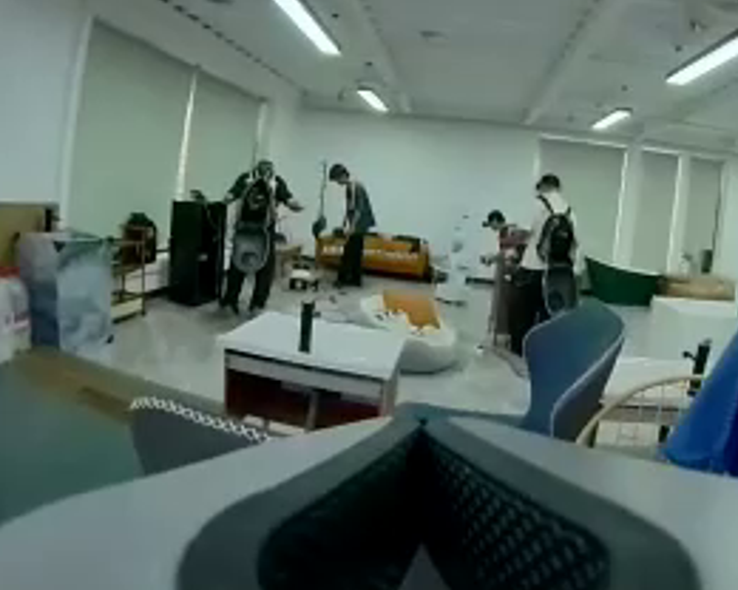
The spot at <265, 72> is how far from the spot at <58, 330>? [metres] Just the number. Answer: 4.20
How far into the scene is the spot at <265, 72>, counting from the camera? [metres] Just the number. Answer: 5.22
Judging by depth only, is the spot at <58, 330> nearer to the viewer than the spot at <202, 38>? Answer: Yes
